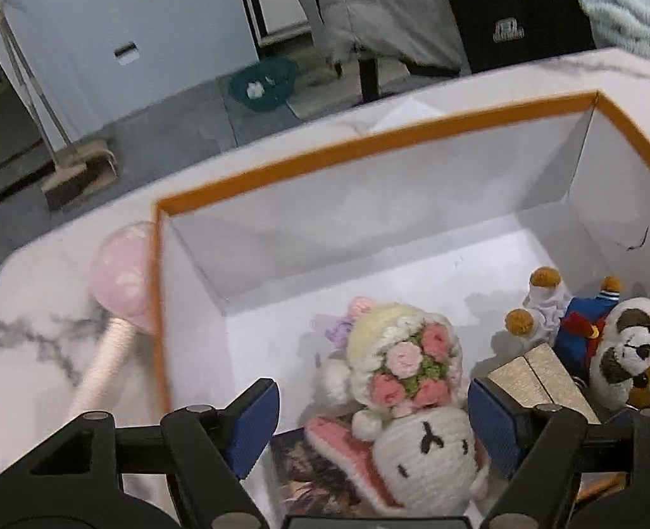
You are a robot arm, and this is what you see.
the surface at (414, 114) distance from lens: 17.2 in
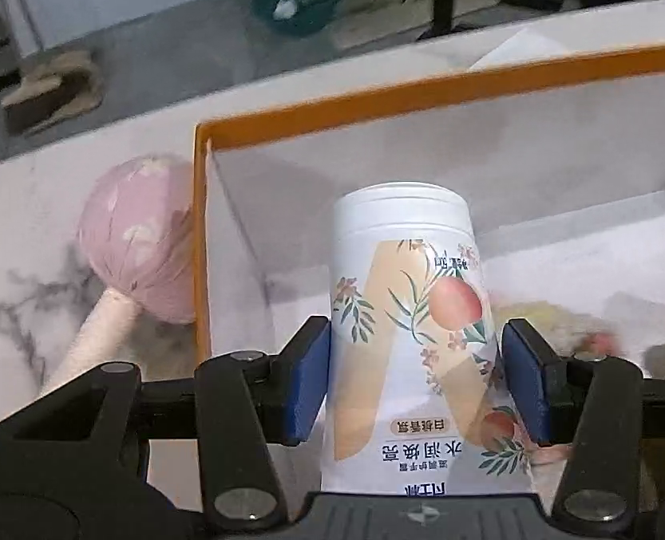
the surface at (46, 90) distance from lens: 58.8 in
